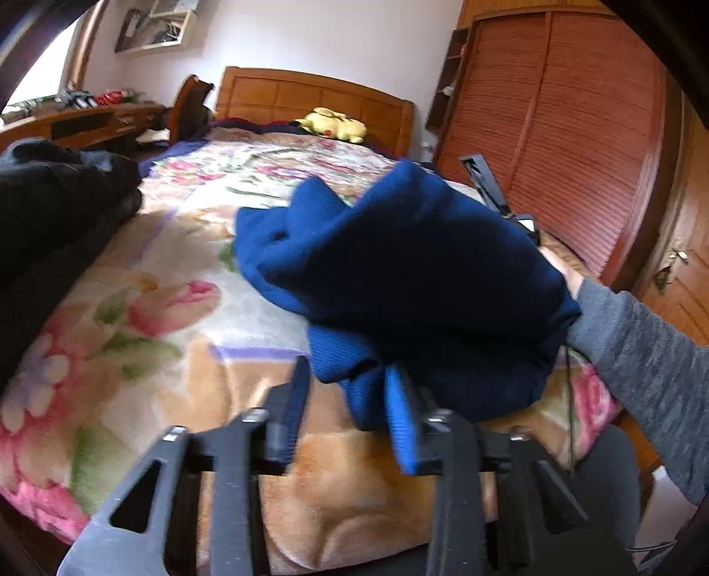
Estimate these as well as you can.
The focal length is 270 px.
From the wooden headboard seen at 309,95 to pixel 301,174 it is 130.2 cm.
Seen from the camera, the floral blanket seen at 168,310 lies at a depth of 17.3 cm.
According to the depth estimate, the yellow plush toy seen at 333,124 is 143.8 cm from the camera.
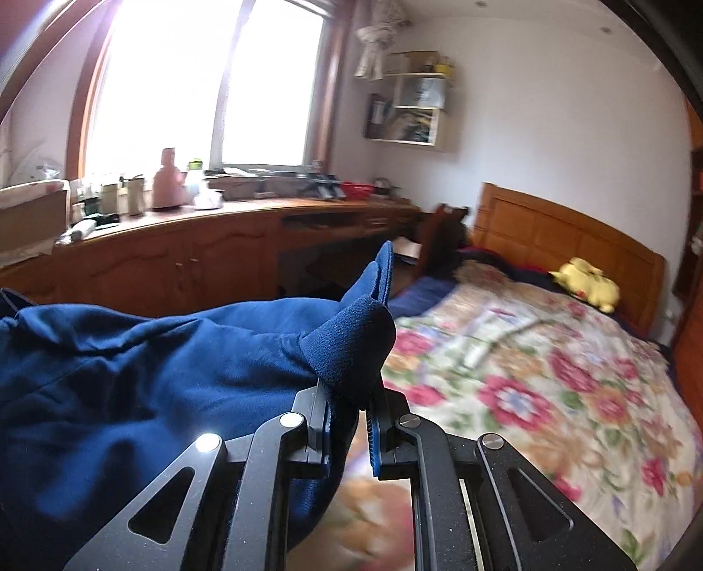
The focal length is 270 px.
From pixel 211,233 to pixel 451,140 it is 163.6 cm.
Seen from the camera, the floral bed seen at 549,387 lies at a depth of 50.5 cm.
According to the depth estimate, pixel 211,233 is 76.6 cm from the camera.
